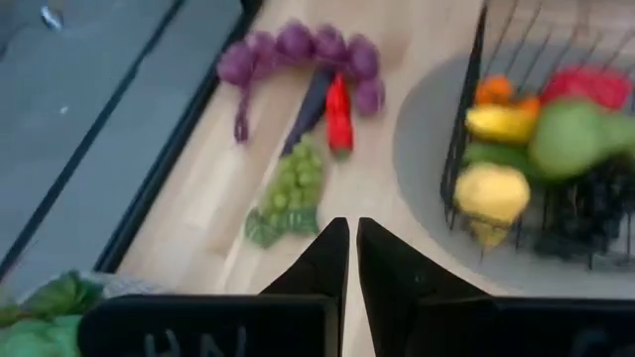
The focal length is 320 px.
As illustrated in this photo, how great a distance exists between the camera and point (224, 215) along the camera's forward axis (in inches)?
18.30

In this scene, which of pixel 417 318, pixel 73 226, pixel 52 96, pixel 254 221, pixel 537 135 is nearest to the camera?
pixel 417 318

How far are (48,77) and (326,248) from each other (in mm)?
2636

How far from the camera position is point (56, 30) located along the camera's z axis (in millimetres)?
2194

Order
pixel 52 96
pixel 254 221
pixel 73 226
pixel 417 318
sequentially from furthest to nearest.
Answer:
pixel 52 96, pixel 73 226, pixel 254 221, pixel 417 318

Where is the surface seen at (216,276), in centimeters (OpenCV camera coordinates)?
(-13.7, 12.8, 42.3)

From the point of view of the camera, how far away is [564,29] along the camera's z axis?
525 mm

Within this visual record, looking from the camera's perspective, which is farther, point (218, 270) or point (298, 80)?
point (298, 80)

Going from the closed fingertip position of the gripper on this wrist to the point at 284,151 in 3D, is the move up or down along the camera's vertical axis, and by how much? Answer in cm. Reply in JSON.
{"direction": "up", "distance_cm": 6.2}

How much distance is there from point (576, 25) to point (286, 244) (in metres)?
0.588

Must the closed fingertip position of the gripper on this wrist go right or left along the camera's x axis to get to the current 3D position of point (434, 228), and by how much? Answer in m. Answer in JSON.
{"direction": "right", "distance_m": 0.139}

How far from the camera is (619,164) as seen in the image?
0.333 meters

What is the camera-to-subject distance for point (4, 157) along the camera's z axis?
173.7 cm

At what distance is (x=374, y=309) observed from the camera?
81 mm

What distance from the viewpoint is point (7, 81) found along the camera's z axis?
2.012 metres

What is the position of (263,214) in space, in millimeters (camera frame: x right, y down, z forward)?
(-74, 46, 417)

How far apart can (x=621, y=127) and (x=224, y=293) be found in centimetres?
48.9

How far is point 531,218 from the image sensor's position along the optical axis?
390 millimetres

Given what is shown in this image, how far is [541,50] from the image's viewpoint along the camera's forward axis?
513 millimetres

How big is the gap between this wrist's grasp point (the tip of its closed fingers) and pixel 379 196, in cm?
34.9

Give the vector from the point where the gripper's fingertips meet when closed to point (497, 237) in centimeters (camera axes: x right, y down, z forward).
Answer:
(19.6, 4.8, 26.1)

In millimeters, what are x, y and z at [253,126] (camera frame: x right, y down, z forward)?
(-112, -89, 539)

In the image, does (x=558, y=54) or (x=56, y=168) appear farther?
(x=56, y=168)

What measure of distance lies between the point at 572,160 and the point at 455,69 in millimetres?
279

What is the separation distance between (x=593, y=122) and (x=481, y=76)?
0.713 feet

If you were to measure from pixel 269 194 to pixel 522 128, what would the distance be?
1.054ft

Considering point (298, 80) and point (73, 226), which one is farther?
point (73, 226)
